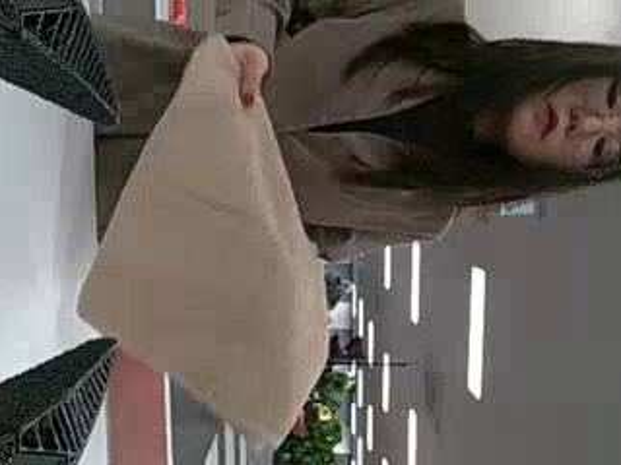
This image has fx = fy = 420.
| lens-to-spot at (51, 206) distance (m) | 0.4 |
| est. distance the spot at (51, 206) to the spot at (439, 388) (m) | 5.6 |
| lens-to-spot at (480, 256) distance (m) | 4.1 |
